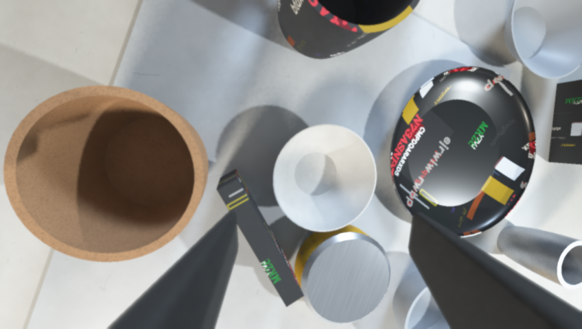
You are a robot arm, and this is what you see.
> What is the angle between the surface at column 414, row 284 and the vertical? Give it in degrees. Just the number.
16
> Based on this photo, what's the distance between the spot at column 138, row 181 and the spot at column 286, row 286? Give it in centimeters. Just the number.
14.4
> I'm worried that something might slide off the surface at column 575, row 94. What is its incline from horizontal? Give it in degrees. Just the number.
90
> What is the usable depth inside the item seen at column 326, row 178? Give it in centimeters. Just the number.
3.0
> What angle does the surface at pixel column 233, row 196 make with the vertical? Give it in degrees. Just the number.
90
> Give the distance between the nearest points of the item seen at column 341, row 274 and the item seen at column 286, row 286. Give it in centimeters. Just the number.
0.4
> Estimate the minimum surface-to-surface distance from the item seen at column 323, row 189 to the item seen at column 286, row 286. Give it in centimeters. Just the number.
1.7
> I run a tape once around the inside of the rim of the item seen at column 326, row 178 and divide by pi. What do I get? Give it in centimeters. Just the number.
8.7
